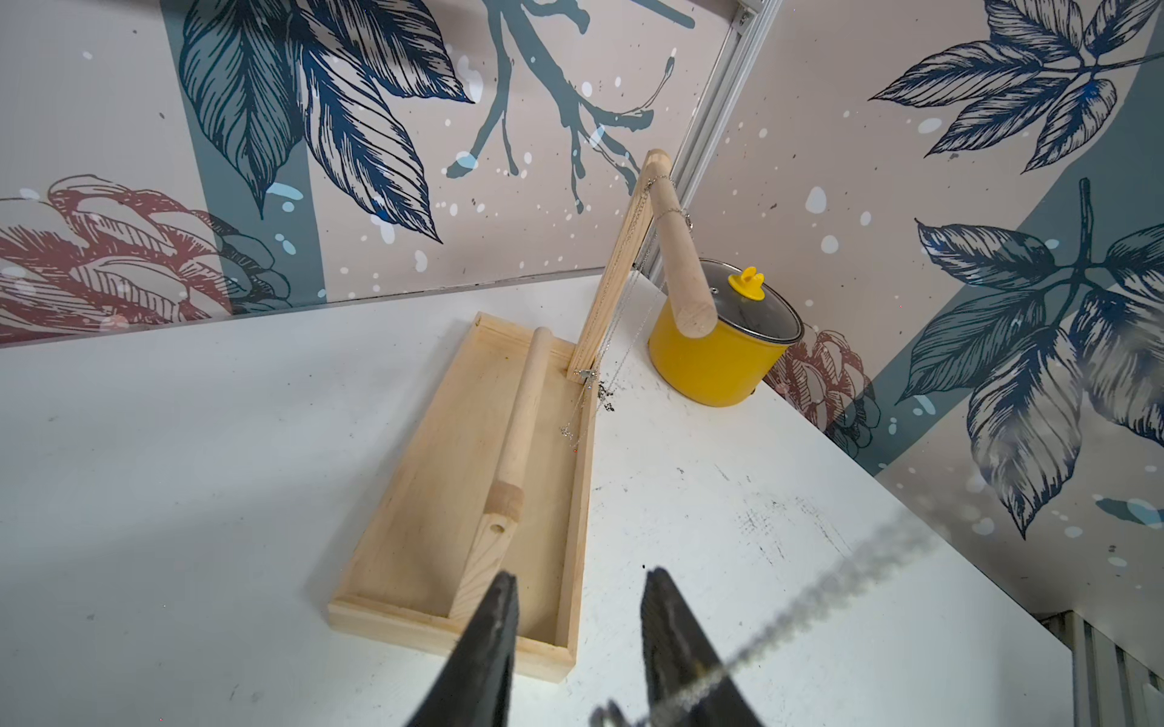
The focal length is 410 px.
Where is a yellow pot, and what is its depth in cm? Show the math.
Pixel: (713, 367)
Edges: (673, 386), (763, 285)
Size in pixels = √((763 - 673)² + (386 - 285)²) = 135 px
Real size ≈ 16.3 cm
Distance = focal length × real size / size in pixels = 410 × 16.3 / 135 = 49.5 cm
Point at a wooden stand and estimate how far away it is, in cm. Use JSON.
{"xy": [422, 551], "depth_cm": 30.1}
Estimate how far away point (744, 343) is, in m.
0.465
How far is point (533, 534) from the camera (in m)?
0.338
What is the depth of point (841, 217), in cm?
56.2
